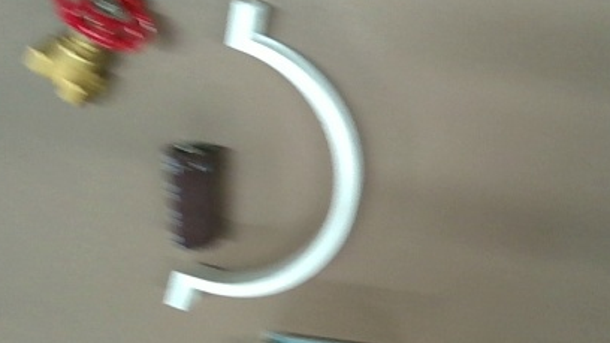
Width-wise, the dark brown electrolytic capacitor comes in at 1.3 inches.
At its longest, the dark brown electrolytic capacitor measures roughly 2.5 inches.
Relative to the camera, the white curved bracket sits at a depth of 12.4 inches.
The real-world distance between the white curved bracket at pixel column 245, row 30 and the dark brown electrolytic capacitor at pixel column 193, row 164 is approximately 3.4 inches.
